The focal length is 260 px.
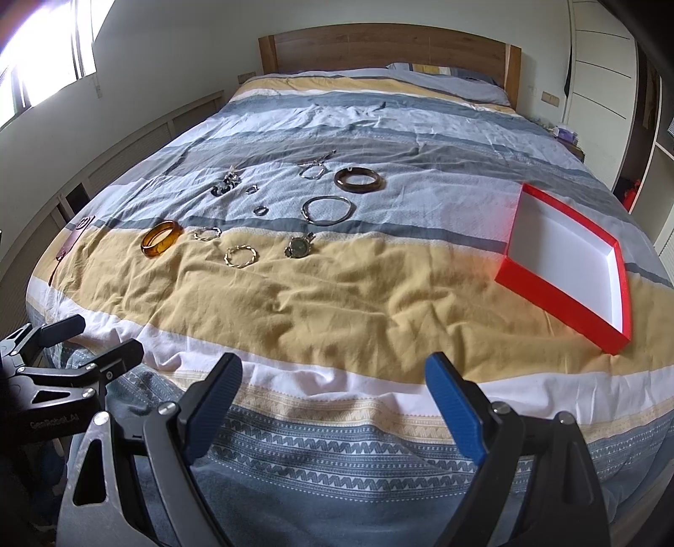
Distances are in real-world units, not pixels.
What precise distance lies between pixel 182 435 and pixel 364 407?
0.12 metres

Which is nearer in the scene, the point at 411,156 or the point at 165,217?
the point at 165,217

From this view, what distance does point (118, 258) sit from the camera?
32.5 cm

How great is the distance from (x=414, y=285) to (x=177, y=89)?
199.1 centimetres

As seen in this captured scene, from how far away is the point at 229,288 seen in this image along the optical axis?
240 mm

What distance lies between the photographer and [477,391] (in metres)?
0.08

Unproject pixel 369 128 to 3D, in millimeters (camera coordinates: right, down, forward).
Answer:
(91, -397, 576)

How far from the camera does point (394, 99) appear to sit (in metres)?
0.88

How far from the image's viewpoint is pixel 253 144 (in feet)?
1.84

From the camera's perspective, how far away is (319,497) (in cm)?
11.9

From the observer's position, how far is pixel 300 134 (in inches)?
22.29

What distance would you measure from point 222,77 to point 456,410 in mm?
2441

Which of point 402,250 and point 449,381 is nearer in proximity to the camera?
point 449,381

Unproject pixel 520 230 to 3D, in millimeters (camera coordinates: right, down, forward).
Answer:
(262, -74, 288)

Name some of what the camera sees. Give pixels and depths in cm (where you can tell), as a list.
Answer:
- brown bangle [359,179]
- red box [560,305]
- watch [298,248]: 29.0 cm

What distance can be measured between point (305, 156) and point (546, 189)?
19.56 inches

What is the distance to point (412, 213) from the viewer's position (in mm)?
322

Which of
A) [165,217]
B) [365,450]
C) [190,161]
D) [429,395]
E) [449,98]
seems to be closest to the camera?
[365,450]
